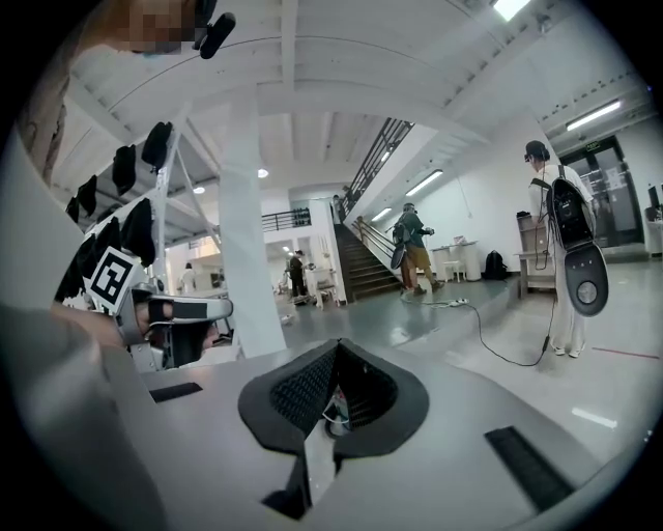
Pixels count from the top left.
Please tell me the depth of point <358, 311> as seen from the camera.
231.0cm.
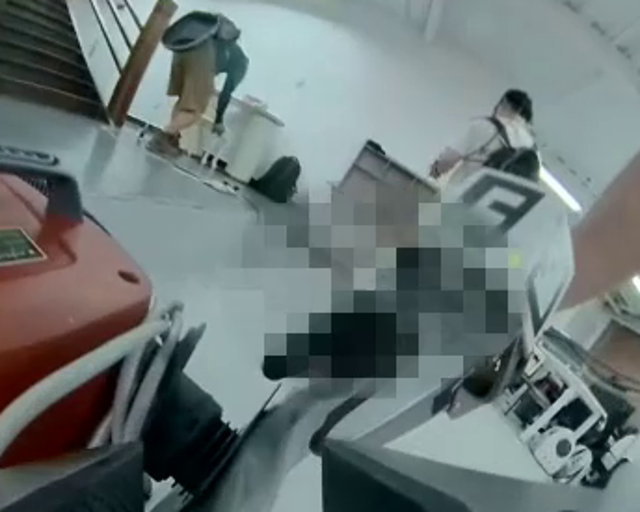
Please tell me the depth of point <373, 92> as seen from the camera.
299.6cm.
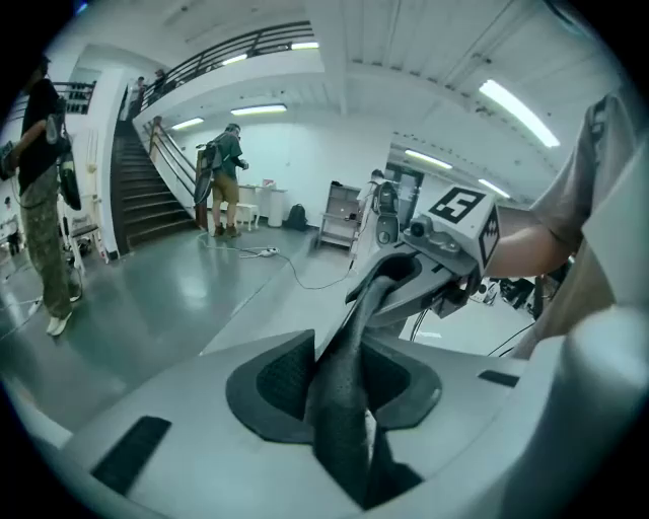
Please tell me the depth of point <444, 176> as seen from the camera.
403.3cm.
